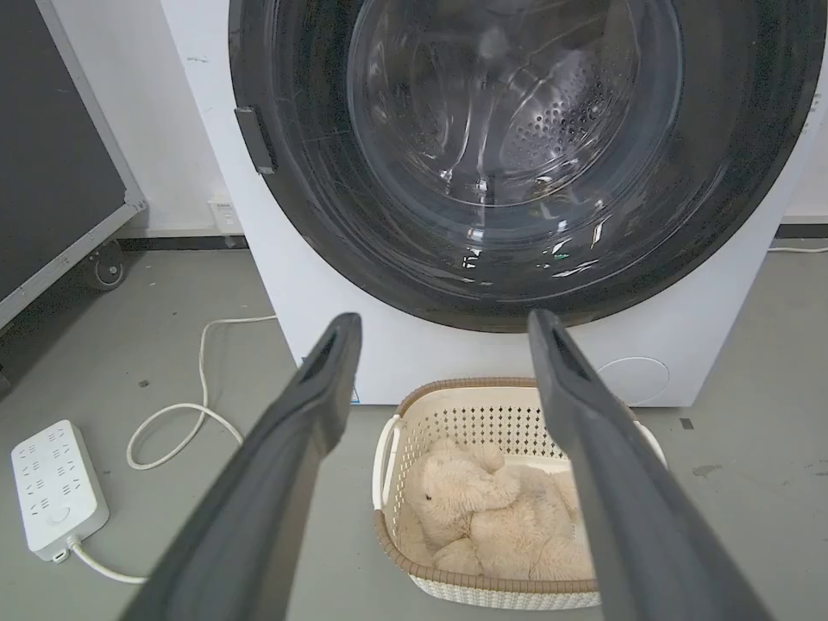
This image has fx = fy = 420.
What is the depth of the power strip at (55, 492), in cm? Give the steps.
Actual span ≈ 11.1 cm
Endpoints: (20, 505), (97, 478)
Span in the image = sqrt((97 - 20)^2 + (505 - 478)^2) = 82 px
Distance = focal length * actual span / span in the image = 420 * 11.1 / 82 = 56.9 cm
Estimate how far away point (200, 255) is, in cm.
114.8
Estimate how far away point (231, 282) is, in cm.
103.1
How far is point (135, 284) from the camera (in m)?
1.064
